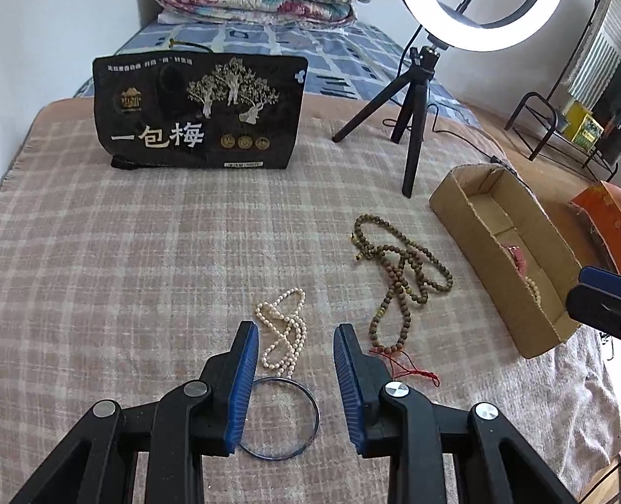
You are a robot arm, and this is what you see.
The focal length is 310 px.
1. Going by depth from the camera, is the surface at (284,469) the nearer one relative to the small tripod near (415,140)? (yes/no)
yes
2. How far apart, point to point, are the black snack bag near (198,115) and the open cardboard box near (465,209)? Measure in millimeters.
Straight line: 325 millimeters.
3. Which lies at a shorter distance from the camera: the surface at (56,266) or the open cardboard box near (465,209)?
The surface at (56,266) is closer.
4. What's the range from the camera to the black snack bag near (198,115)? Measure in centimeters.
Estimated at 29.6 centimeters.
